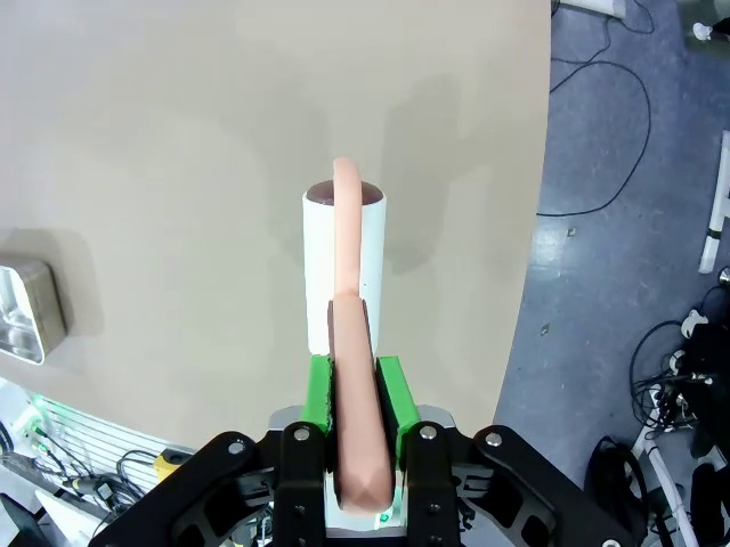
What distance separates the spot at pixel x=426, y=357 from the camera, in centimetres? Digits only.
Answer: 36.2
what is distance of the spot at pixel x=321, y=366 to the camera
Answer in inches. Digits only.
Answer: 5.6
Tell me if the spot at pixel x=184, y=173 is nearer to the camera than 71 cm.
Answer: yep
